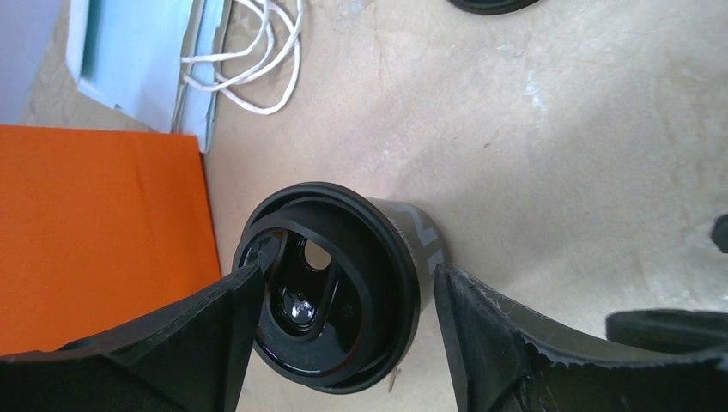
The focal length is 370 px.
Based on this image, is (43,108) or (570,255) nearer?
(570,255)

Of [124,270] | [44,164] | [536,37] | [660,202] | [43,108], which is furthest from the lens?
[43,108]

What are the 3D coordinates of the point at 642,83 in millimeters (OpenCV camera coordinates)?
(126, -58, 169)

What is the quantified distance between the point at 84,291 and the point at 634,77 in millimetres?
345

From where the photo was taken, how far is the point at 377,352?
14.2 centimetres

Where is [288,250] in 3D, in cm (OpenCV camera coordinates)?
(-3.3, 1.6, 14.9)

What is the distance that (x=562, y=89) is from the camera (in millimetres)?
185

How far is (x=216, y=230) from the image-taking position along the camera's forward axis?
0.338 metres

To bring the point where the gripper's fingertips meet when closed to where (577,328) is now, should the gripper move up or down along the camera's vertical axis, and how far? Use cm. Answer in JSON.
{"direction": "down", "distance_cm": 3.7}

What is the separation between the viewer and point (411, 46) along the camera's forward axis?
226 millimetres

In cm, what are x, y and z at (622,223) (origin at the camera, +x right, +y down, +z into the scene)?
(12.3, 0.7, 17.7)

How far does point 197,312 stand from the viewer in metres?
0.093

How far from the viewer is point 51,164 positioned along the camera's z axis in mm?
240

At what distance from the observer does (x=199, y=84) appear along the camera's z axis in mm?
315

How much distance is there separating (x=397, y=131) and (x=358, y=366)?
147mm

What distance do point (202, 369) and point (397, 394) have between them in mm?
190

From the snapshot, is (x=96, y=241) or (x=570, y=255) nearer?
(x=570, y=255)

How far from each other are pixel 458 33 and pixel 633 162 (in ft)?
0.374

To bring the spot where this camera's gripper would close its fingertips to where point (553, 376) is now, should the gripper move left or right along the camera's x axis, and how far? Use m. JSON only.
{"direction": "right", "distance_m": 0.039}

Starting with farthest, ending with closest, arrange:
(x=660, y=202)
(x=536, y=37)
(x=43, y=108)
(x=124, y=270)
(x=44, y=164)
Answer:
(x=43, y=108) > (x=124, y=270) > (x=44, y=164) > (x=536, y=37) > (x=660, y=202)

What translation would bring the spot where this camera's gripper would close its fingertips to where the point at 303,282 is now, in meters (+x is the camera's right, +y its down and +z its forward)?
(-0.019, 0.005, 0.002)

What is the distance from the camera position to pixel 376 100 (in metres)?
0.241

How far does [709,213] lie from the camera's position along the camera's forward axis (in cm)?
16.0

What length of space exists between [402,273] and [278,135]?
0.189m

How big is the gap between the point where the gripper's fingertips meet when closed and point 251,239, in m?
0.043

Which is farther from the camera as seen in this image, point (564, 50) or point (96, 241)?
point (96, 241)

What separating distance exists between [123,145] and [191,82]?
0.080 metres
